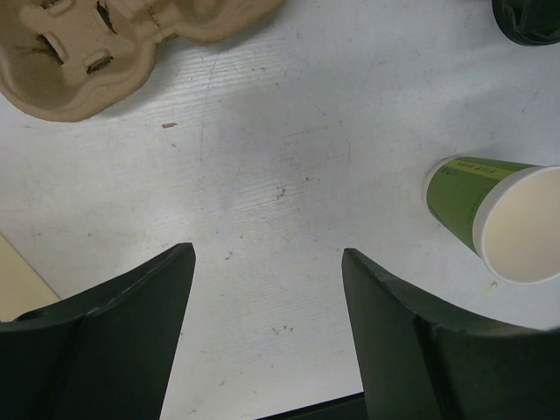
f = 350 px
Q: Tell me if the tan pulp cup carrier is further right than the fingers.
A: No
Q: Would the hand remain short of the tan pulp cup carrier following a 10cm forward move along its axis?
A: Yes
